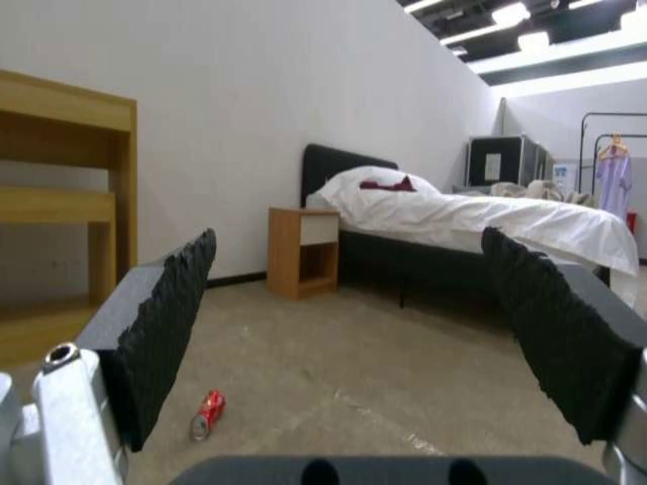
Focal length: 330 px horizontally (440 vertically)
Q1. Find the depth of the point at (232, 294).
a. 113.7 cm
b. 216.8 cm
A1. b. 216.8 cm

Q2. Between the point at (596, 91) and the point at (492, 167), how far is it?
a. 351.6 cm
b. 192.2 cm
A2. b. 192.2 cm

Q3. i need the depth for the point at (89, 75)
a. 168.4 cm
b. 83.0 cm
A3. a. 168.4 cm

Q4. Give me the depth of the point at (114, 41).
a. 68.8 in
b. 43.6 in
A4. a. 68.8 in

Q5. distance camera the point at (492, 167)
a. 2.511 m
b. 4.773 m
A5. b. 4.773 m

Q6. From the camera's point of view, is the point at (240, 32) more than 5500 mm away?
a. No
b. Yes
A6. a. No

